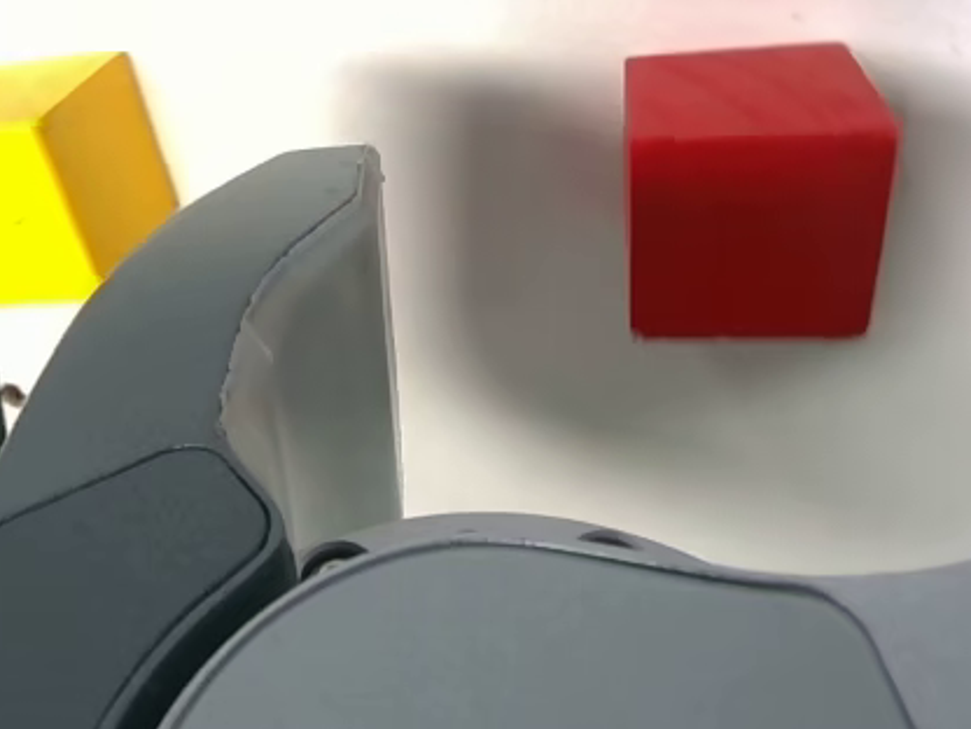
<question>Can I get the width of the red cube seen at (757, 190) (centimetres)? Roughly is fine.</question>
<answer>About 4 cm.</answer>
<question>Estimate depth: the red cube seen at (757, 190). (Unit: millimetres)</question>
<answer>Maybe 144 mm.</answer>
